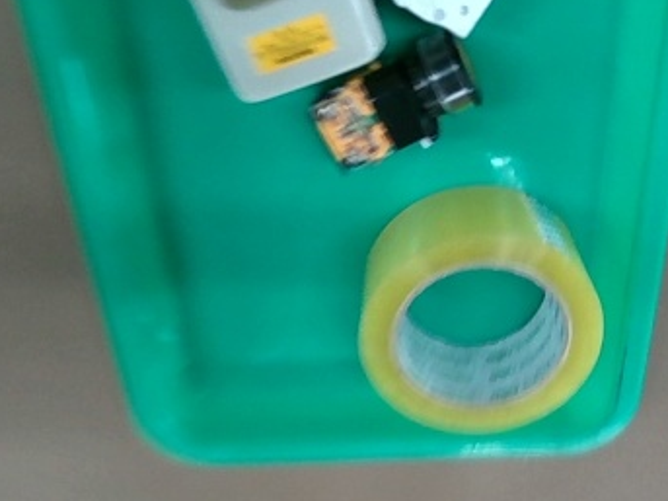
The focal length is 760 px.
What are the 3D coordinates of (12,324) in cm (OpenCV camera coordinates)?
(-16.9, 4.0, 40.8)

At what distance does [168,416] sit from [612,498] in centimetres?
27.2

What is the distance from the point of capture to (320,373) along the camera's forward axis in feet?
1.347

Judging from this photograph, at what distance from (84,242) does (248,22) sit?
0.444 ft

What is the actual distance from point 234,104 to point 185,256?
0.273ft

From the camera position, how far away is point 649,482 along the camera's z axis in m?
0.441

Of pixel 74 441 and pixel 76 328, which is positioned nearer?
pixel 76 328

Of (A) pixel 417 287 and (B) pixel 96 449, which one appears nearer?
(A) pixel 417 287

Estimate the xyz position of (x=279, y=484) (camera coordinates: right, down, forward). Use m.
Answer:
(-0.033, 0.143, 0.456)

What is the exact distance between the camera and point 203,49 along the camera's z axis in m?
0.329

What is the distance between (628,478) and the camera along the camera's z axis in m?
0.440

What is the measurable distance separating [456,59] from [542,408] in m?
0.169

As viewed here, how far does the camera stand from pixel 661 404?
411 millimetres

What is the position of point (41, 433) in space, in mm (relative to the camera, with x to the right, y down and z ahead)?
(-169, 107, 445)

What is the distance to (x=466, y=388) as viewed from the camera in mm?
367

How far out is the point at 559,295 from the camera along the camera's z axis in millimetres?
325

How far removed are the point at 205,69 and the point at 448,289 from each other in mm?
157

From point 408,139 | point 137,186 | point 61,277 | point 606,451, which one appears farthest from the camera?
point 606,451

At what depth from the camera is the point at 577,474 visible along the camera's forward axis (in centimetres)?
44.0

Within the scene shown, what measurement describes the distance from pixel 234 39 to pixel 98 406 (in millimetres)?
246

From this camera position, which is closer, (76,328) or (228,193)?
(228,193)

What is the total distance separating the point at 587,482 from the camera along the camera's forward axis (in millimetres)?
442

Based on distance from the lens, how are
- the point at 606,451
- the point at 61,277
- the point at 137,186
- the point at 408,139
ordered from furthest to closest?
the point at 606,451 → the point at 61,277 → the point at 137,186 → the point at 408,139
